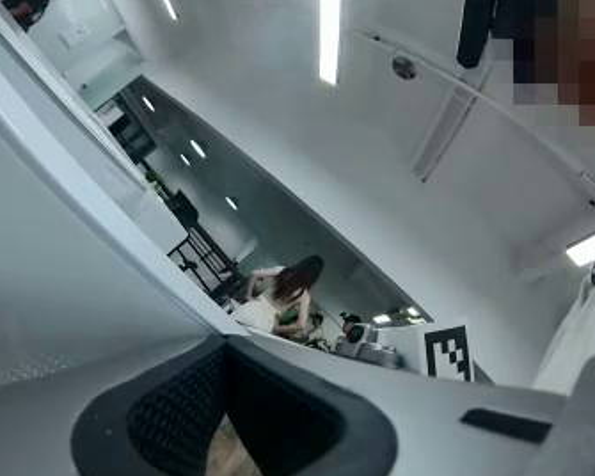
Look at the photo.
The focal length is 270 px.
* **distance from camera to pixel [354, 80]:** 306cm.
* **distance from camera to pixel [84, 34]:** 284cm.
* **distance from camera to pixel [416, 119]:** 294cm.
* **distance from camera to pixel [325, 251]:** 576cm.
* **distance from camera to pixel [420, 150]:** 301cm.
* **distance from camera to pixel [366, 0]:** 218cm.
